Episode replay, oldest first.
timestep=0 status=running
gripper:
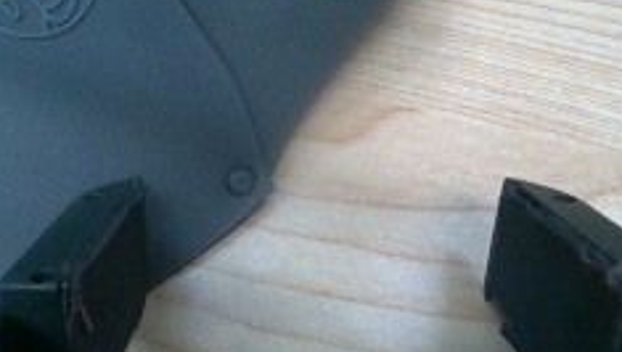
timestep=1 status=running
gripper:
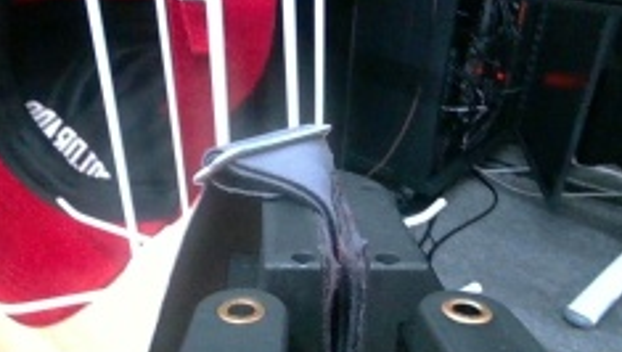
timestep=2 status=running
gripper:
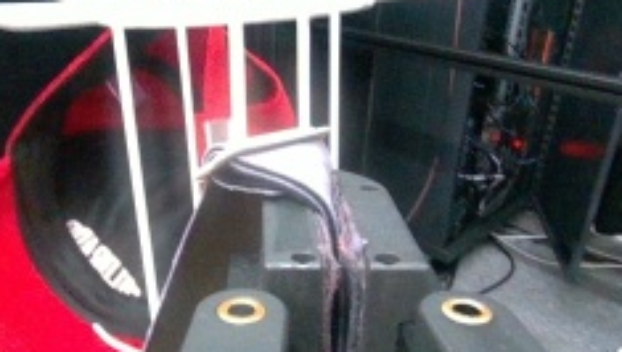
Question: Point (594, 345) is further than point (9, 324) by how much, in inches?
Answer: 48.2

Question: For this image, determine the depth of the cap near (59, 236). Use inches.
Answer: 14.8

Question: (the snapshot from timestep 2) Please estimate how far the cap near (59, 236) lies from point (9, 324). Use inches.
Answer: 2.6

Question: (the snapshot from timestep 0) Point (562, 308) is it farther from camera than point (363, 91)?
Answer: no

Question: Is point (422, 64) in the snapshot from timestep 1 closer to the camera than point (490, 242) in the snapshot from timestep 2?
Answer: yes

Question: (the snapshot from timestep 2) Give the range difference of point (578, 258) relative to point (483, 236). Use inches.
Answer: -15.3

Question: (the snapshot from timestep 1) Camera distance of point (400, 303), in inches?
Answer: 3.1

